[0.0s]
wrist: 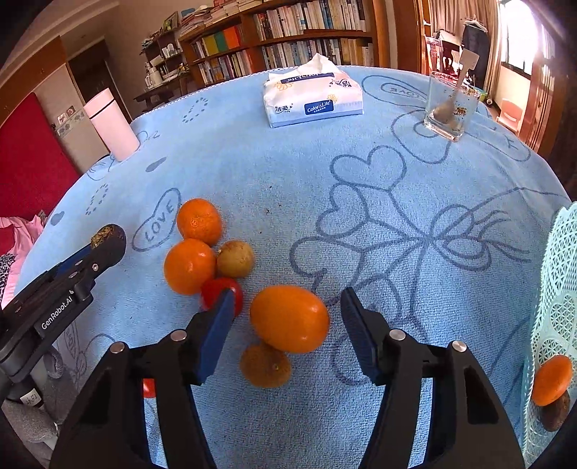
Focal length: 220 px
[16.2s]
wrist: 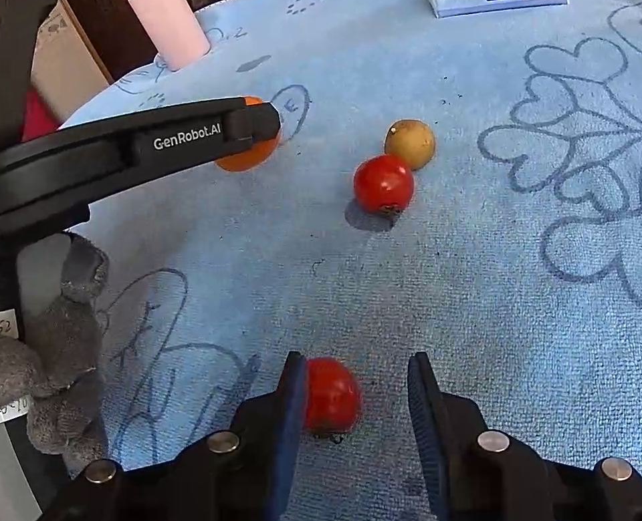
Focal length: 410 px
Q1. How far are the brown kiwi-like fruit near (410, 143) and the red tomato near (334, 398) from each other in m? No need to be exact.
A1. About 0.12 m, straight-line.

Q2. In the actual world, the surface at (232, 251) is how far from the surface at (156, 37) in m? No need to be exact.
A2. About 0.40 m apart.

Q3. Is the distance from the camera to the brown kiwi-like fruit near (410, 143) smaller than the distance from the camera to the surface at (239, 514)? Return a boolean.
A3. False

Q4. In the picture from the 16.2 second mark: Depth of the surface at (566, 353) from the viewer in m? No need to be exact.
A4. Its depth is about 0.12 m.

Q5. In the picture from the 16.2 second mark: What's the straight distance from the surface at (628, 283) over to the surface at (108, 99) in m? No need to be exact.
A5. That's roughly 0.53 m.

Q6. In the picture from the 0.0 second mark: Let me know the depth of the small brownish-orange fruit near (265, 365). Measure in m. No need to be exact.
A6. About 0.10 m from the camera.

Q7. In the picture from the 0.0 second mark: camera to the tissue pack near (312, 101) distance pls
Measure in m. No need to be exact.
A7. Estimated at 0.23 m.

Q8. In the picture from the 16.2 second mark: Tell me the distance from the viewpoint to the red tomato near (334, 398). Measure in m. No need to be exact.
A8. Approximately 0.12 m.

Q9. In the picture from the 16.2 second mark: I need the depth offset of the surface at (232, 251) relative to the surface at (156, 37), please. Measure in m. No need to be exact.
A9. Estimated -0.23 m.

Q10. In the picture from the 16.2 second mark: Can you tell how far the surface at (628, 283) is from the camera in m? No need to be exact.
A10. It's 0.12 m away.

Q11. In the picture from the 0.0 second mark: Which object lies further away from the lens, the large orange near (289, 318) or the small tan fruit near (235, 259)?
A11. That's the small tan fruit.

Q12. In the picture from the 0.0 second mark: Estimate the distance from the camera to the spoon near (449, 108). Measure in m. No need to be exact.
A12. Maybe 0.18 m.

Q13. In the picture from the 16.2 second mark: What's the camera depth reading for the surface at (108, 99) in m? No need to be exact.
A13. I'd say 0.43 m.

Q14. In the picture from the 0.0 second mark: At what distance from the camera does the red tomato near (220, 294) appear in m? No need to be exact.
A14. The red tomato near (220, 294) sits about 0.10 m away.

